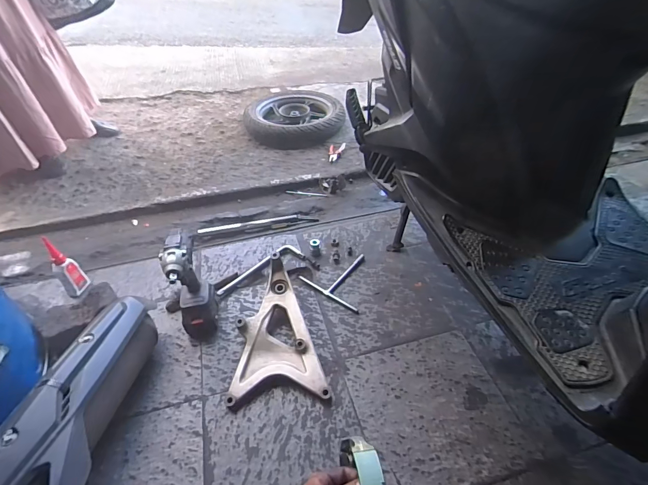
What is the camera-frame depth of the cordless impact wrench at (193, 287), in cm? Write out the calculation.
Edge pixels: (170, 233), (209, 338)
Physical size parallel to the image plane ≈ 25.6 cm
Size in pixels = √((209 − 170)² + (338 − 233)²) = 112 px
Focal length ≈ 360 px
Distance = focal length × physical size ÷ size in pixels = 360 × 25.6 ÷ 112 = 82.3 cm
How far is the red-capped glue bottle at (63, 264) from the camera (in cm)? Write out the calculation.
Edge pixels: (41, 237), (84, 293)
Physical size parallel to the image plane ≈ 18.5 cm
Size in pixels = √((84 − 41)² + (293 − 237)²) = 71 px
Distance = focal length × physical size ÷ size in pixels = 360 × 18.5 ÷ 71 = 93.8 cm
